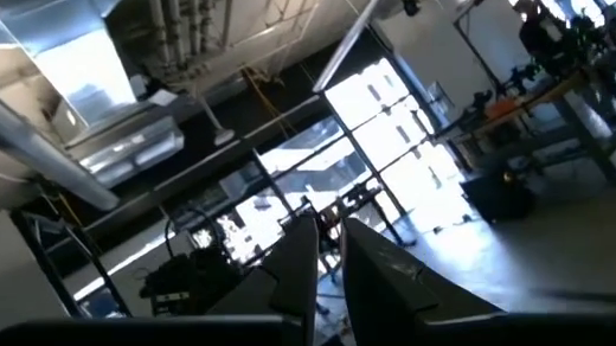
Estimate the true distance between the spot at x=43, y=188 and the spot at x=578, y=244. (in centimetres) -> About 485.0 cm, straight-line.
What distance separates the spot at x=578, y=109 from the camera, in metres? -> Looks like 3.589 m.
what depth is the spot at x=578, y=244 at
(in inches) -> The depth is 105.1 in.
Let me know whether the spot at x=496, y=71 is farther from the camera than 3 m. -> Yes
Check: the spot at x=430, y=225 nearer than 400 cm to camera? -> No
